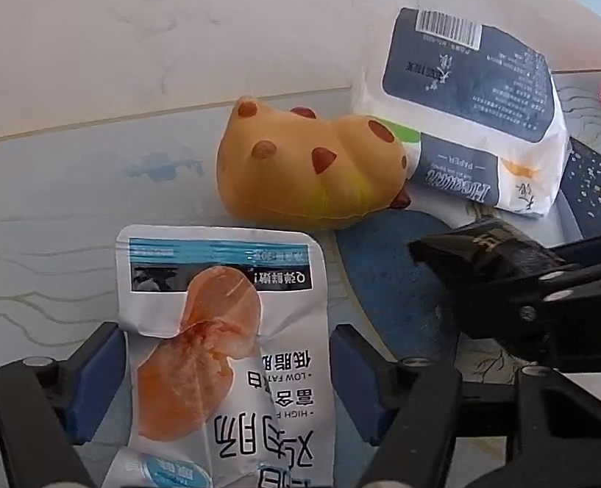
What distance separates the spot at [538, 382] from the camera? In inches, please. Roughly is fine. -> approx. 4 inches
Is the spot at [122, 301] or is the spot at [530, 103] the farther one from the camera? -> the spot at [530, 103]
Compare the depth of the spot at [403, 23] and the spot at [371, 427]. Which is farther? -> the spot at [403, 23]
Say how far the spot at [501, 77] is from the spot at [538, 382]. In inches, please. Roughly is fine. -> approx. 7 inches
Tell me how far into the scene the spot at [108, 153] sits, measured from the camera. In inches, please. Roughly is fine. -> approx. 9 inches
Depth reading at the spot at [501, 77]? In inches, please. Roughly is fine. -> approx. 10 inches
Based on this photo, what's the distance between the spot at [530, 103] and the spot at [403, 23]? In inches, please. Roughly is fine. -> approx. 3 inches
